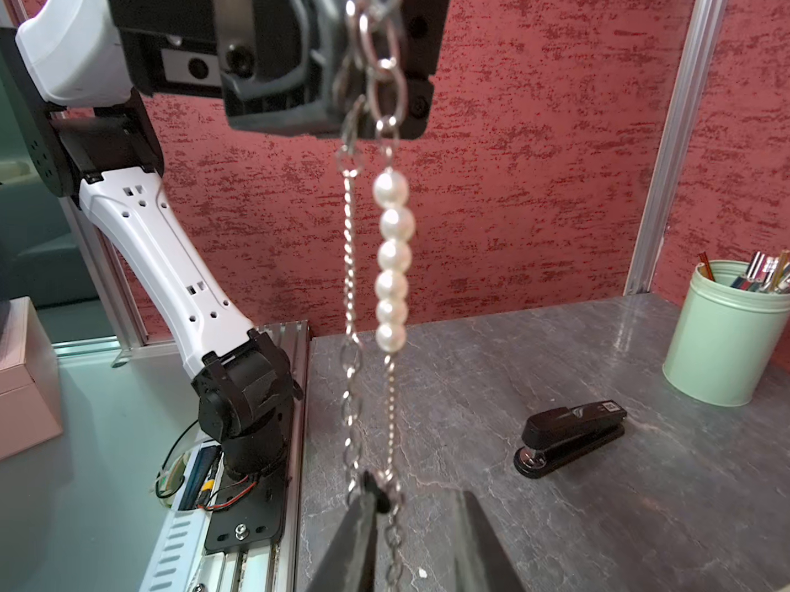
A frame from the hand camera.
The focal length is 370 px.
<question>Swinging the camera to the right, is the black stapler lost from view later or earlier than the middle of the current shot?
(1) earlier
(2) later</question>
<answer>2</answer>
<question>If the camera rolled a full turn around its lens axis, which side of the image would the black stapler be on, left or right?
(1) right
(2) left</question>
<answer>1</answer>
